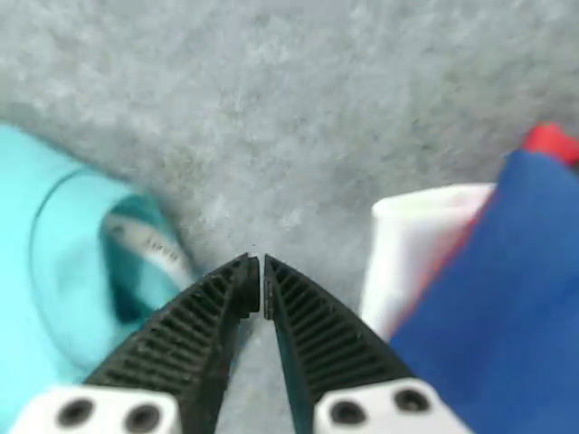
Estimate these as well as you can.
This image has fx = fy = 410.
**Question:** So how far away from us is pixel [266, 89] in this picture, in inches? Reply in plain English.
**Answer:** Roughly 5.4 in.

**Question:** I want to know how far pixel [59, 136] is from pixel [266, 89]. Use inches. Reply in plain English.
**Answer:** Roughly 3.0 in.

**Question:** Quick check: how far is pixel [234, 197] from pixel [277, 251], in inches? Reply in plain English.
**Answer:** The distance is about 1.1 in.

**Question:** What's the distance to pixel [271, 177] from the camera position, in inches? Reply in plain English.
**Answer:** Pixel [271, 177] sits about 5.9 in away.

